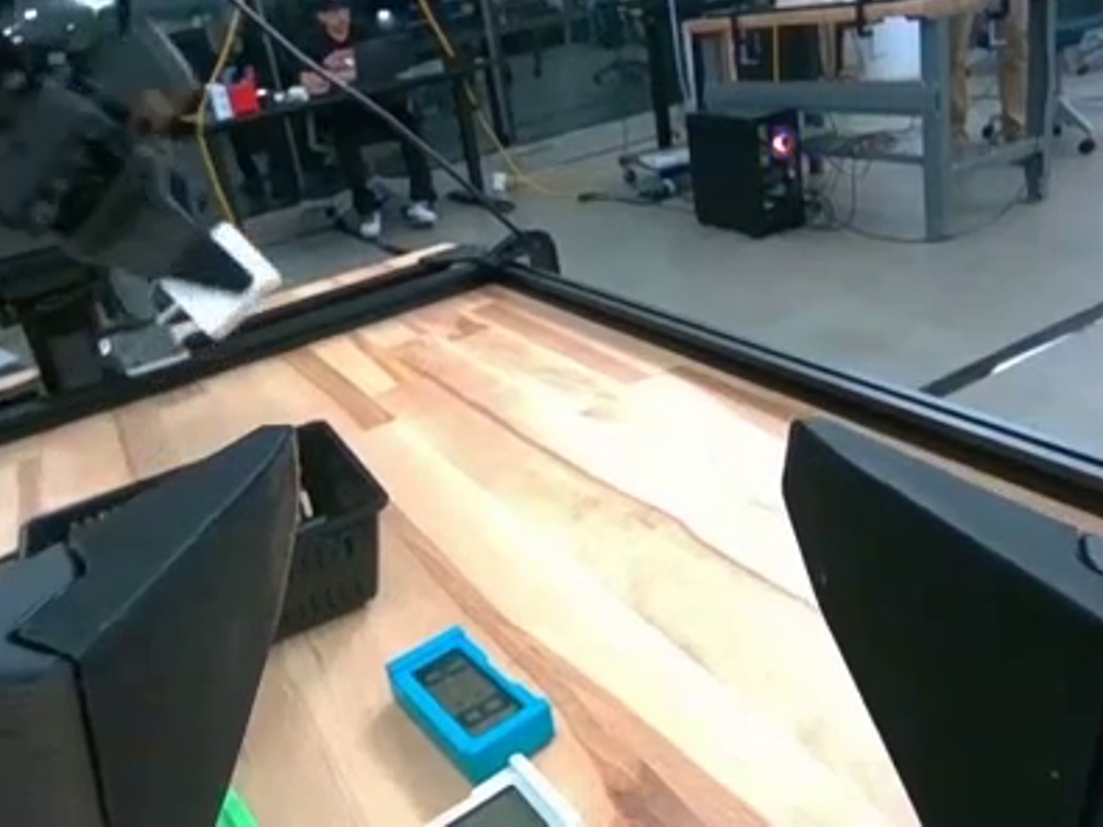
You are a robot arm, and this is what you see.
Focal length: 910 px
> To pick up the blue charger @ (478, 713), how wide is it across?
3.4 cm
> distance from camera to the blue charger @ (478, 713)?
32.5 cm
